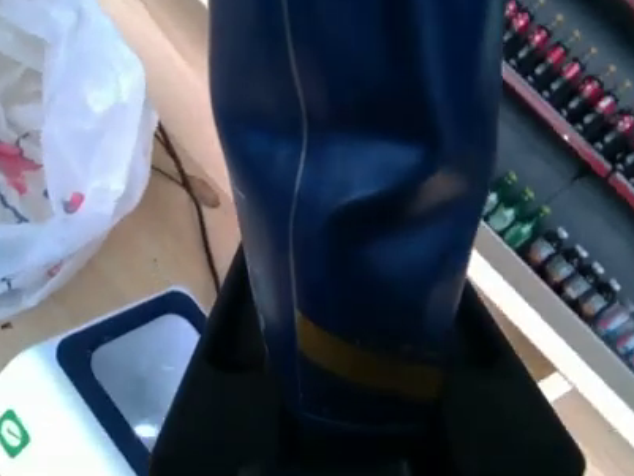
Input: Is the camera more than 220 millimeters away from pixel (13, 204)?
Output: Yes.
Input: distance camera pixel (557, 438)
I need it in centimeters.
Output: 7.3 centimeters, roughly.
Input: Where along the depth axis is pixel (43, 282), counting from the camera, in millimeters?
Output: I'd estimate 296 millimeters.
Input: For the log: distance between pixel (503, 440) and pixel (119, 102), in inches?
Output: Somewhere around 15.2 inches.
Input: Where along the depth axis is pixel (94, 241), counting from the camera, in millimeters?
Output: The depth is 333 millimeters.
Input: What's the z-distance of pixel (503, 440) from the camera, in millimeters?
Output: Roughly 72 millimeters from the viewpoint.
